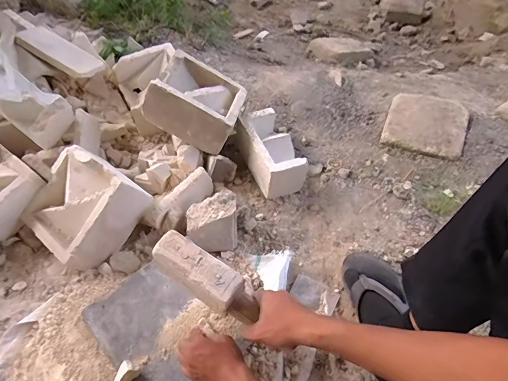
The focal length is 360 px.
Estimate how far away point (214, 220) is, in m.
0.74
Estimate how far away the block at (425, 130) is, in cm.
95.5
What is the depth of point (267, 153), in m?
0.85
